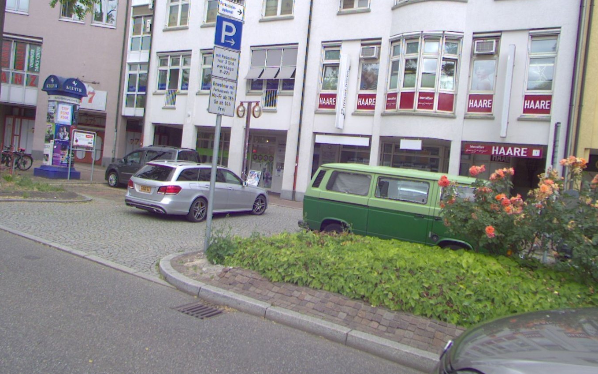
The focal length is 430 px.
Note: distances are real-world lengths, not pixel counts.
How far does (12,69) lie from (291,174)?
63.3 feet

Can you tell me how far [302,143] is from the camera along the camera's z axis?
1946 centimetres

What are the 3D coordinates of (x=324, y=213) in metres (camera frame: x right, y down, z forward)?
(0.55, 0.56, 9.52)

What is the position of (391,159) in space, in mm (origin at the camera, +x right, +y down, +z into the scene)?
(4284, -1209, 20211)

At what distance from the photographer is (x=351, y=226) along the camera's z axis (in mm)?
8532

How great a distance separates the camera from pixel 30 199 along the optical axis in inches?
429

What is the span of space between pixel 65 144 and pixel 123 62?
10.8 metres

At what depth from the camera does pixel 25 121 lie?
28.5m

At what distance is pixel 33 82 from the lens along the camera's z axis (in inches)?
1034

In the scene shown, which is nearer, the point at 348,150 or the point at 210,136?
the point at 348,150

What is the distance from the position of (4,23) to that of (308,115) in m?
11.5

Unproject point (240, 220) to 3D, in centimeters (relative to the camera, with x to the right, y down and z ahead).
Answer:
(-168, 92, 1257)

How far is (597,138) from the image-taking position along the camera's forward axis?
47.0 ft

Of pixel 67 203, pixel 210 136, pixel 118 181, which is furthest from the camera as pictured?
pixel 210 136

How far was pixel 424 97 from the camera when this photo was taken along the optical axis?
54.6 ft

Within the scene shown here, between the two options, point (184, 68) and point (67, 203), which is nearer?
point (67, 203)

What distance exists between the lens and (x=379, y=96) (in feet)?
58.2

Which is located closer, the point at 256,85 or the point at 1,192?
the point at 1,192

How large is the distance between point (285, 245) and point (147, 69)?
2515 centimetres

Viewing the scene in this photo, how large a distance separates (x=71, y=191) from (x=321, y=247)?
462 inches

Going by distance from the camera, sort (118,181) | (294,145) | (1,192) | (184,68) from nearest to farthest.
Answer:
(1,192) → (118,181) → (294,145) → (184,68)

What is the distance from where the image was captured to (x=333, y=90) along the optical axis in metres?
19.1

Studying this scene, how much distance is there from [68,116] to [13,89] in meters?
11.6
